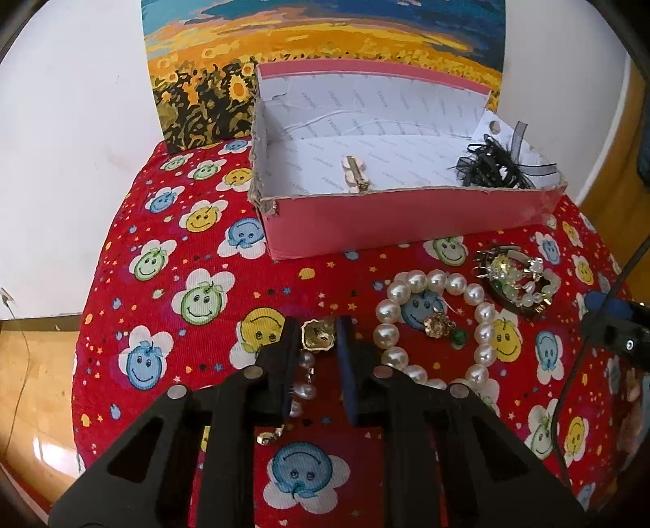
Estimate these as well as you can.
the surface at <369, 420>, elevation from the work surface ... 39 mm
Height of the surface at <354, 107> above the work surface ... 35 mm
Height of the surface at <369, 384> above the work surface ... 35 mm
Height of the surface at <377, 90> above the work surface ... 58 mm
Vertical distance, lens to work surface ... 122 mm
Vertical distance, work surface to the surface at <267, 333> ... 0 mm
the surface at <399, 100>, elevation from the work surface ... 48 mm
